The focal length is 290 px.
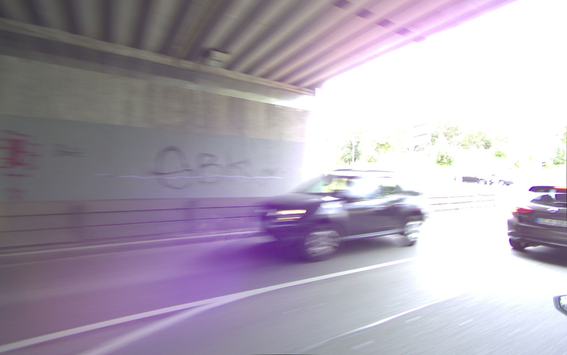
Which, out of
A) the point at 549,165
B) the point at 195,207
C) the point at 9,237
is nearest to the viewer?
the point at 9,237

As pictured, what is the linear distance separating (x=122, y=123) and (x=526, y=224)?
9.80 meters

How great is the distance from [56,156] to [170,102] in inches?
124

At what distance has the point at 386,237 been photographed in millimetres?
7064

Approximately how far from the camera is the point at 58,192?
23.9ft

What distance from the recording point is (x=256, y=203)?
7554mm

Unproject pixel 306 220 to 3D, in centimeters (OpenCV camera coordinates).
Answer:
(40, 75, 562)

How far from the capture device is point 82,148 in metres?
7.51

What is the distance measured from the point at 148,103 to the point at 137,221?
380cm

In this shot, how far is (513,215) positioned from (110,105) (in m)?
9.94

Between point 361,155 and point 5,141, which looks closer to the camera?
point 5,141

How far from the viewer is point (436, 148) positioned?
176 feet

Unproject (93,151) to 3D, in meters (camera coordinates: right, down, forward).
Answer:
(-5.07, -0.70, 7.65)

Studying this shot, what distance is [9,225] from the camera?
5.04 m

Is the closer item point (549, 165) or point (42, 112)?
point (42, 112)

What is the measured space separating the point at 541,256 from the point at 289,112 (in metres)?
8.11

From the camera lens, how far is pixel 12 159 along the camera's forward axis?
6831 millimetres

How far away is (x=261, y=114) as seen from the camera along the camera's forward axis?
10267 millimetres

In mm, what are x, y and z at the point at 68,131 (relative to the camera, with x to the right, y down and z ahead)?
(-5507, -1174, 7384)

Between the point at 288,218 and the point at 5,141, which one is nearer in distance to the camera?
the point at 288,218

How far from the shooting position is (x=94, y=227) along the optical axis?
5684 mm

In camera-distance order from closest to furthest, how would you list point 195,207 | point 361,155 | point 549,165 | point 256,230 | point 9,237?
point 9,237
point 195,207
point 256,230
point 549,165
point 361,155

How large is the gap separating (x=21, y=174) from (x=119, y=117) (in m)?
2.52
